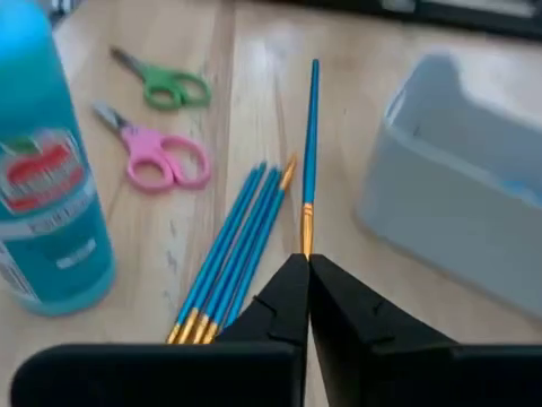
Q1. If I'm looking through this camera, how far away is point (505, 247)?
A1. About 19.5 cm.

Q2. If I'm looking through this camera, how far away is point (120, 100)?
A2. About 30.8 cm.

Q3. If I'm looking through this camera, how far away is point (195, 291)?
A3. About 20.1 cm.

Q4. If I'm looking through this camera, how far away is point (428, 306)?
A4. About 22.2 cm.

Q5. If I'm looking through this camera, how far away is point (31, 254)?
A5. About 14.3 cm.

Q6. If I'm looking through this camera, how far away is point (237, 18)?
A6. About 45.8 cm.

